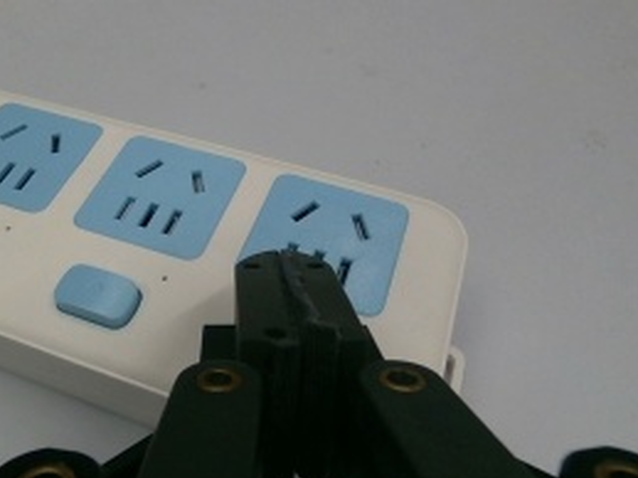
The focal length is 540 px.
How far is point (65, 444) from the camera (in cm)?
13.0
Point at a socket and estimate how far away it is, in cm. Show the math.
Pixel: (333, 222)
Opposite edges: (263, 204), (395, 266)
Size in pixels = sqrt((395 - 263)^2 + (266 - 204)^2) = 146 px
Actual size ≈ 3.4 cm
Distance from the camera = focal length * actual size / size in pixels = 540 * 3.4 / 146 = 12.6 cm
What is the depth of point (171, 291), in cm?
11.9
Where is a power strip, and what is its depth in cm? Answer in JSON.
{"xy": [35, 227], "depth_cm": 13.0}
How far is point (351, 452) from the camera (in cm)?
7.9
